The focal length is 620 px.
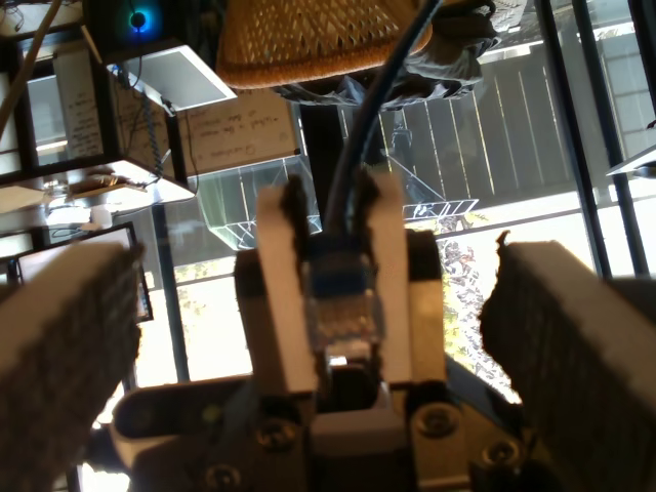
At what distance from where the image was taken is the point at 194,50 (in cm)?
161.1

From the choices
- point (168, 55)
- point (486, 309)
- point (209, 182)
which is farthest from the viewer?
point (209, 182)

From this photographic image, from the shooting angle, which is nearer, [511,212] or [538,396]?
[538,396]

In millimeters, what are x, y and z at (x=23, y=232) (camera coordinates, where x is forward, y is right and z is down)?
(2196, -1056, -62)

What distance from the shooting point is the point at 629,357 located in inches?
3.07

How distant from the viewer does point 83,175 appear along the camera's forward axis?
165.9 cm

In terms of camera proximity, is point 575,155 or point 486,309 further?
point 575,155

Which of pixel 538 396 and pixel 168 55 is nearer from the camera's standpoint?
pixel 538 396

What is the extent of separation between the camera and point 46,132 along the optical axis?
243.4 centimetres

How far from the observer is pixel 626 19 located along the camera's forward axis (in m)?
2.426

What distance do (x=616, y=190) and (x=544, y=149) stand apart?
24.86 inches

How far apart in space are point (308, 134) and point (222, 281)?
1011 millimetres

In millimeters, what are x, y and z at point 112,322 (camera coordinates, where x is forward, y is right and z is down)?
(100, -34, 12)

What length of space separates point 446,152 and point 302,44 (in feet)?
6.053

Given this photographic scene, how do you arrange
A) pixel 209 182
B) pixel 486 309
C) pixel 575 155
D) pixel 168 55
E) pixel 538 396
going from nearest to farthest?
1. pixel 538 396
2. pixel 486 309
3. pixel 168 55
4. pixel 575 155
5. pixel 209 182

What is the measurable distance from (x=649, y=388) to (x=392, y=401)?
0.183ft

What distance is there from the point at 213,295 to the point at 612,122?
188.1cm

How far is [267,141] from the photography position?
7.501 ft

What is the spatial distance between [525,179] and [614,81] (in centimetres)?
66.5

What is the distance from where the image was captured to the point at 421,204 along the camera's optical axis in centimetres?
303.3

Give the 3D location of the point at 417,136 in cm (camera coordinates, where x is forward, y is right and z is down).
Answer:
(303.4, 44.7, -55.0)

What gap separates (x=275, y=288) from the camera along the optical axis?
11.8 centimetres

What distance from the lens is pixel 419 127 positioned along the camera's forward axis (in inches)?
119.50
